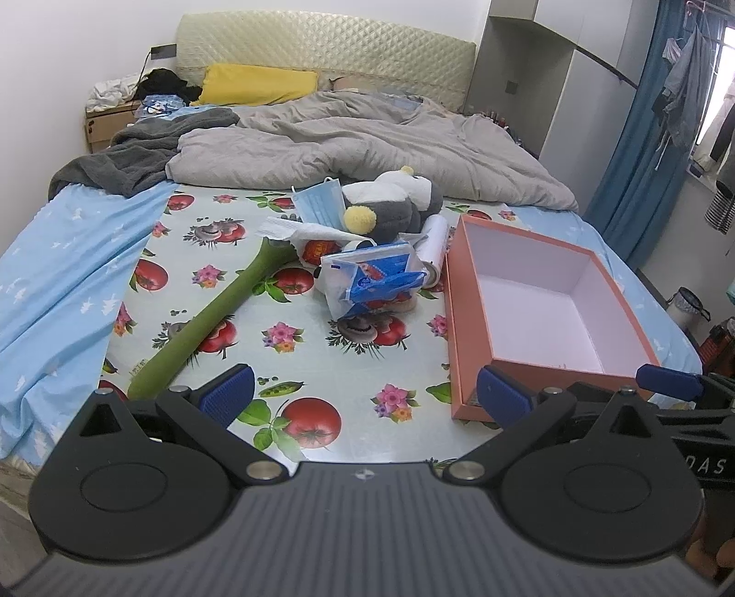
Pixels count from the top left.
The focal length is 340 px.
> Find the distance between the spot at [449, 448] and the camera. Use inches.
15 inches
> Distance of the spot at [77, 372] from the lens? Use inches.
13 inches
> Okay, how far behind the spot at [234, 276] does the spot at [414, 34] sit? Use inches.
43 inches
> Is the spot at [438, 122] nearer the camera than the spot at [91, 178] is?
No
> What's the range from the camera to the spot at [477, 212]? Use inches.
35 inches
